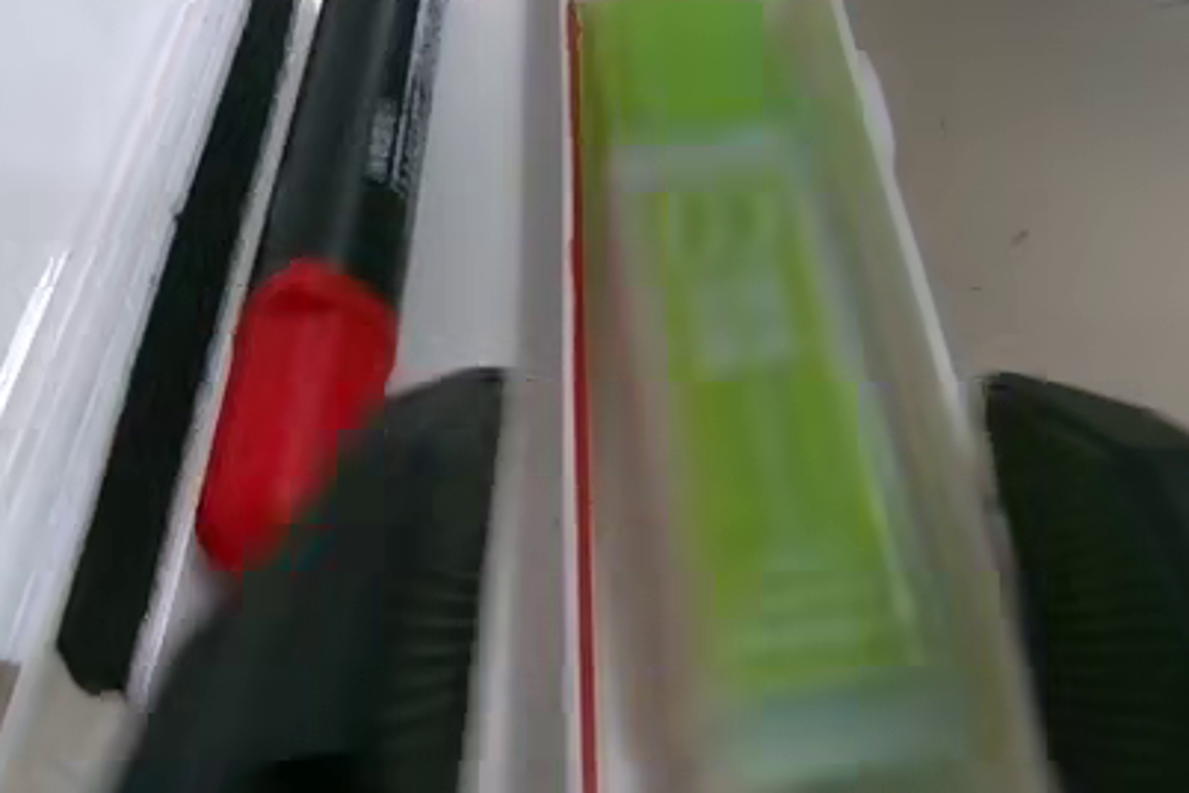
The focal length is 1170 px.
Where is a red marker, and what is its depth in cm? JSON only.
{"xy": [317, 335], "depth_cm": 12.9}
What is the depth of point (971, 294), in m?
0.147
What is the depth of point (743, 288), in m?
0.132
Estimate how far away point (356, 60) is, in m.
0.160
